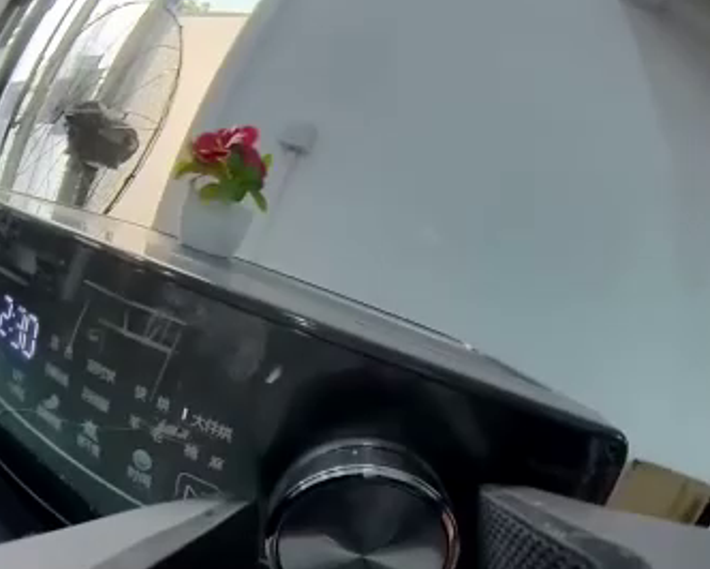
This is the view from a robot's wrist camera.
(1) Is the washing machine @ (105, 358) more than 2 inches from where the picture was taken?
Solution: Yes.
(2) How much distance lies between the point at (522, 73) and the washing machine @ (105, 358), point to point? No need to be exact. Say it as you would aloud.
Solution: Forty-eight inches.
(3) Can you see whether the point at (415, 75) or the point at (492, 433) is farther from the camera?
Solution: The point at (415, 75).
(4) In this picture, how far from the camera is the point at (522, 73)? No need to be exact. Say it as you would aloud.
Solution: Thirty-five inches.
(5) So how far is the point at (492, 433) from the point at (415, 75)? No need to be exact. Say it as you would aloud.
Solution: Forty-two inches.
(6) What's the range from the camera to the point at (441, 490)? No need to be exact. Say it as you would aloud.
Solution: Four inches.
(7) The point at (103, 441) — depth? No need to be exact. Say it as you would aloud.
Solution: Four inches.
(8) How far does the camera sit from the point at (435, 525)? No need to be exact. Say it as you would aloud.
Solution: Four inches.
